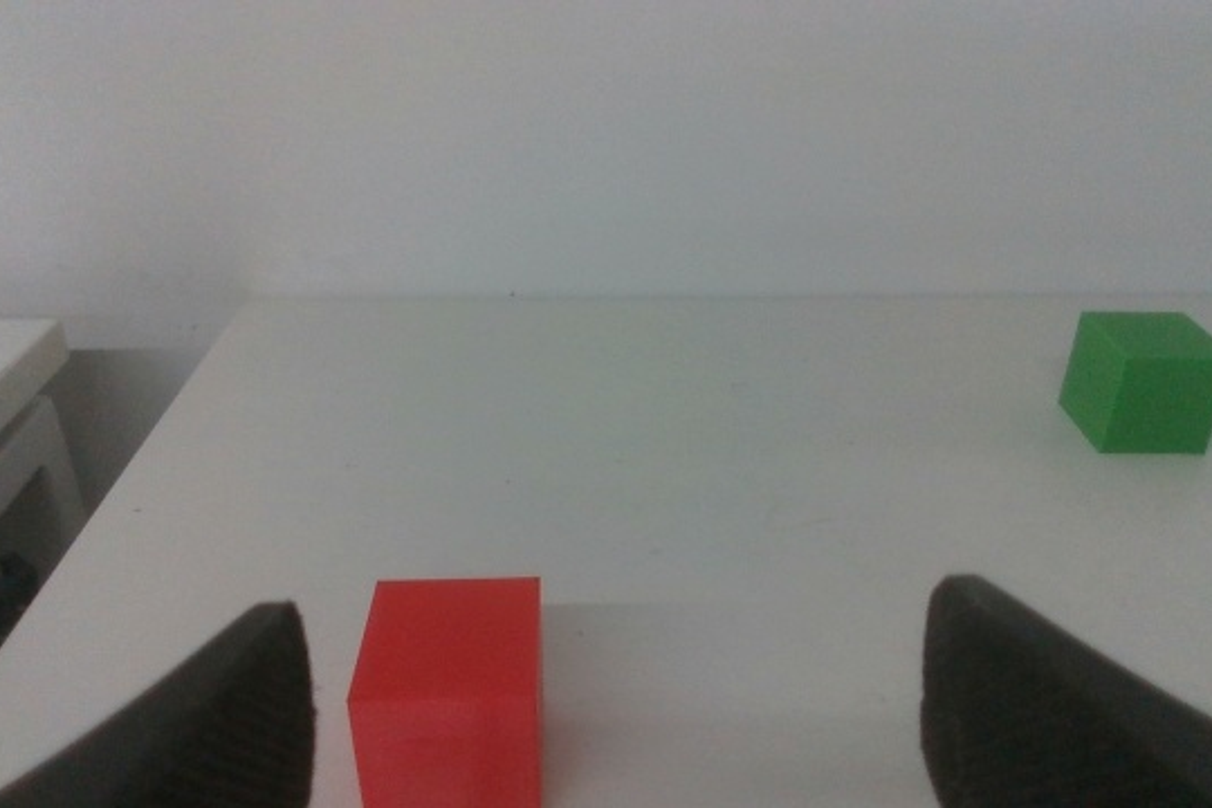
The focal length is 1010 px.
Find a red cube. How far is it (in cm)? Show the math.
Location: (443, 703)
Endpoints: (351, 692), (539, 692)
Size in the image = 539 - 351 = 188 px
True size: about 4.9 cm
Distance = focal length * true size / size in the image = 1010 * 4.9 / 188 = 26.3 cm
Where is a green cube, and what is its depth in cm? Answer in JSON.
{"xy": [1150, 369], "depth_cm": 45.5}
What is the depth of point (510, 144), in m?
0.61
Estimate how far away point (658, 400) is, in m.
0.54
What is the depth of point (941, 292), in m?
0.65
